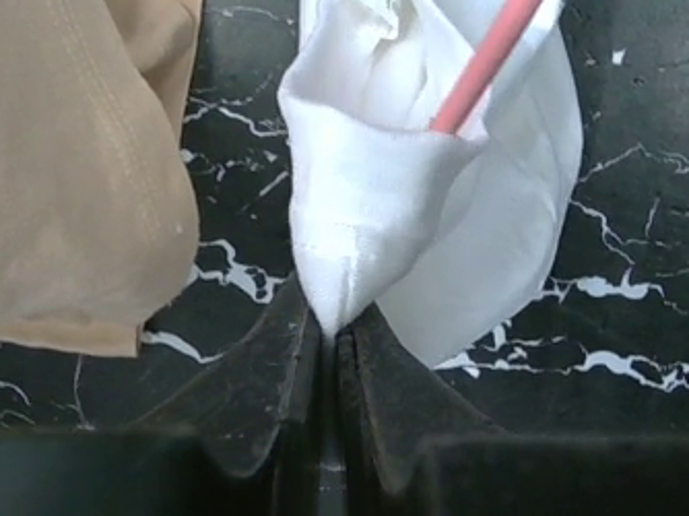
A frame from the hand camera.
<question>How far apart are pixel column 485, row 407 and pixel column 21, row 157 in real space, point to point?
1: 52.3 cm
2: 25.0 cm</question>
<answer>2</answer>
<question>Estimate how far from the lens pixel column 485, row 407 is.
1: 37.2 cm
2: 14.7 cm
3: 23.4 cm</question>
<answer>1</answer>
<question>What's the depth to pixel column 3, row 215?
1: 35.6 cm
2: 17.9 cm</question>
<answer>2</answer>
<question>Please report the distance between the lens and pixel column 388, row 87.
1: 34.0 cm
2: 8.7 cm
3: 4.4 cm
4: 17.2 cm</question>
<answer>4</answer>
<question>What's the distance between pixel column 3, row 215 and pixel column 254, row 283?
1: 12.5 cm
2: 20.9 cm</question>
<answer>2</answer>
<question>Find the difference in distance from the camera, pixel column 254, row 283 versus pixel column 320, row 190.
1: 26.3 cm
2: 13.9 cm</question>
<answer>1</answer>
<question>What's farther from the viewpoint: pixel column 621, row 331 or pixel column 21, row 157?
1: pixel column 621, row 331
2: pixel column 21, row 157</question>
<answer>1</answer>
